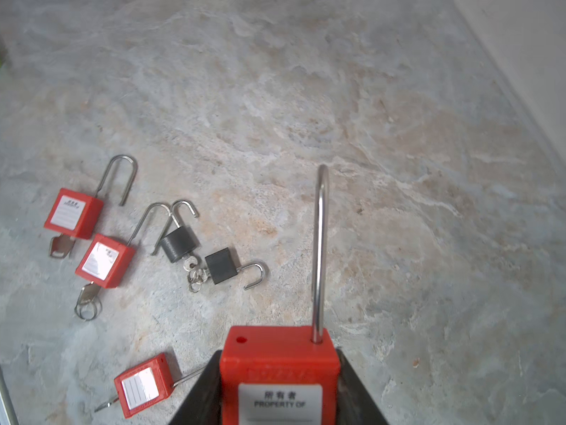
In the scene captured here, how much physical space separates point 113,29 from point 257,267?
0.36 m

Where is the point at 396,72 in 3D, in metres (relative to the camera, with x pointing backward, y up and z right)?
(-0.357, 0.183, 0.158)

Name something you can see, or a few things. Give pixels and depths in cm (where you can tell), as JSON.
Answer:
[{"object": "red padlock", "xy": [279, 362], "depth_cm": 7.2}, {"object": "shackle", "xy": [319, 250]}]

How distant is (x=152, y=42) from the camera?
33.1 cm

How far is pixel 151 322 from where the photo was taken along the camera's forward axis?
25.6 centimetres

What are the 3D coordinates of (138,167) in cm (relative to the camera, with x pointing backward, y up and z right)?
(-29.2, 5.1, -18.0)

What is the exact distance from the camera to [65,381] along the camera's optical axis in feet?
0.77

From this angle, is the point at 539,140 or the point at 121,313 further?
the point at 539,140

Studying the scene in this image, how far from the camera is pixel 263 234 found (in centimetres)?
28.9

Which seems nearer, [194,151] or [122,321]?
[122,321]

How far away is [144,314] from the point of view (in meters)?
0.26

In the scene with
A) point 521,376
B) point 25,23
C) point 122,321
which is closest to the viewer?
point 122,321

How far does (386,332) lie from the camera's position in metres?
0.28

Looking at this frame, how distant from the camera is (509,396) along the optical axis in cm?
27.7

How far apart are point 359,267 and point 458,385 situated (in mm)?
167

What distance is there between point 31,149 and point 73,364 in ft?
0.80

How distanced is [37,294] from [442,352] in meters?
0.47

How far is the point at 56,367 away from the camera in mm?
237
